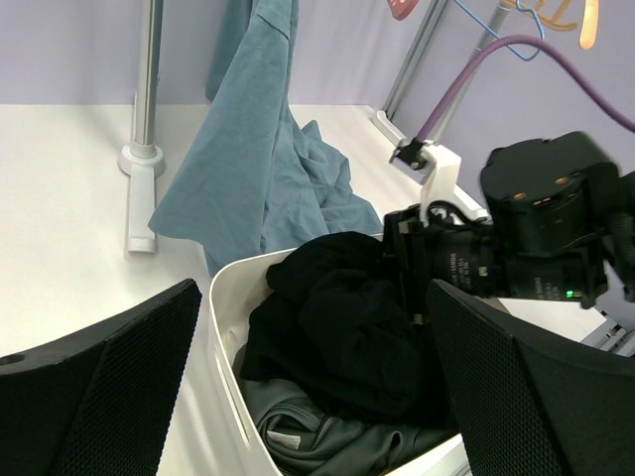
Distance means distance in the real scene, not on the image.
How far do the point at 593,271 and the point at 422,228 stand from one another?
11.5 centimetres

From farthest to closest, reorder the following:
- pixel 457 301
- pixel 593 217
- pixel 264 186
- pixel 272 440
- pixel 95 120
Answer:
pixel 95 120 → pixel 264 186 → pixel 272 440 → pixel 593 217 → pixel 457 301

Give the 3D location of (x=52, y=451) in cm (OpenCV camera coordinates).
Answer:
(-4.8, 3.8, 6.9)

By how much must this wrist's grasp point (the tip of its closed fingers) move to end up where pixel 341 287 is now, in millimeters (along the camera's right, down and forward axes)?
(21, 18, 170)

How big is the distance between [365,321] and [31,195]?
439 millimetres

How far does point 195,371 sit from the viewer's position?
373 mm

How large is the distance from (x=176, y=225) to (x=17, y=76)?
43.6 centimetres

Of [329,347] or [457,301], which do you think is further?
[329,347]

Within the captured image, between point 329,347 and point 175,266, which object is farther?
point 175,266

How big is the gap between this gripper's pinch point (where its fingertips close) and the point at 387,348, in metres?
0.17

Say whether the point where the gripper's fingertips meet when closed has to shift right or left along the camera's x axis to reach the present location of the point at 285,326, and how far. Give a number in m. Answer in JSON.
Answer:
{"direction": "left", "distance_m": 0.026}

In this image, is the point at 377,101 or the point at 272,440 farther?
the point at 377,101

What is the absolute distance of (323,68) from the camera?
33.11 inches

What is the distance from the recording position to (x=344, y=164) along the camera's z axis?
2.337ft

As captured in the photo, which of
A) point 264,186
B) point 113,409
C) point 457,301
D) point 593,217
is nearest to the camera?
point 113,409

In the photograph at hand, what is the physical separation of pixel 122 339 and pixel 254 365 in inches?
9.45

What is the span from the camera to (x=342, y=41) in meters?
0.81

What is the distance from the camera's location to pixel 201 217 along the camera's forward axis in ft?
1.12

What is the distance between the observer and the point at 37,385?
65 mm

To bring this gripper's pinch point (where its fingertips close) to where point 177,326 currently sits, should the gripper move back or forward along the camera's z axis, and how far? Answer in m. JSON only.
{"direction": "back", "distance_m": 0.021}

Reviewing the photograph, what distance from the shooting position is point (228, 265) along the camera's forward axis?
0.34m

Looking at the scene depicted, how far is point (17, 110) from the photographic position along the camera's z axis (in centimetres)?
56.9

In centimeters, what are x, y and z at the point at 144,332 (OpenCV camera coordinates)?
(-4.7, 2.5, 10.4)

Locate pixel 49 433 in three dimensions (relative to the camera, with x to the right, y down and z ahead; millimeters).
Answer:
(-48, 34, 68)

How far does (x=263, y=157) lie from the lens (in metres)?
0.31

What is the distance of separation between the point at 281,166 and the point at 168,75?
0.32 m

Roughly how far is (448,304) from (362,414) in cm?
20.7
